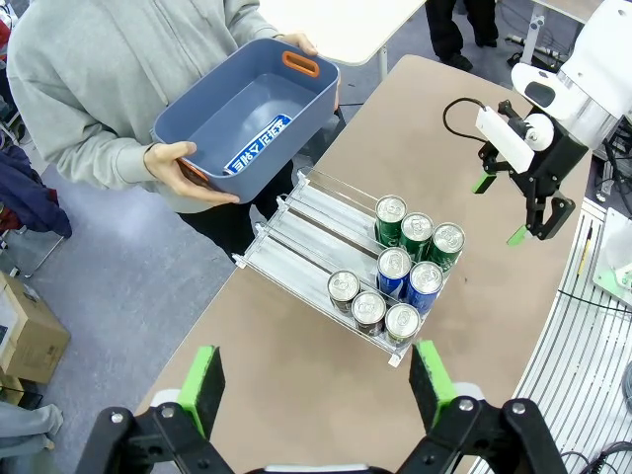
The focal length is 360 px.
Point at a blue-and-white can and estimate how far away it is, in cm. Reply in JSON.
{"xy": [393, 261], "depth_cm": 53.0}
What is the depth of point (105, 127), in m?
0.55
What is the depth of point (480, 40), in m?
2.06
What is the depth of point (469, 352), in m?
0.58
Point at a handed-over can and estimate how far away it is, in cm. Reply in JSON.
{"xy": [391, 206], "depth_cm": 57.0}
